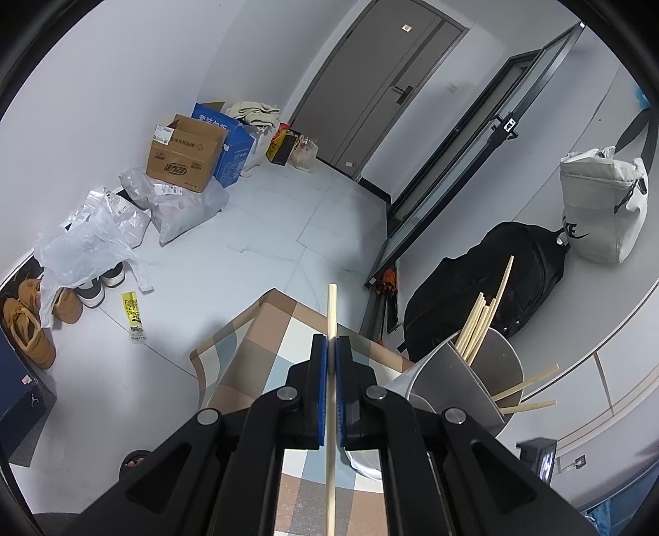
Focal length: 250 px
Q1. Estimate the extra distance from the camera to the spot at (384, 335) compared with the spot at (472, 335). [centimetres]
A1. 84

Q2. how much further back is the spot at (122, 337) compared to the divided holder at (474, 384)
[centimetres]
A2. 29

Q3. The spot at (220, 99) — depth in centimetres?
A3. 94

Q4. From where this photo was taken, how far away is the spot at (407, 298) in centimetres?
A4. 108

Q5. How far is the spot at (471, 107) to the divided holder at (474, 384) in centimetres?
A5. 219

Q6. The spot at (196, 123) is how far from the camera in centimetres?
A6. 74

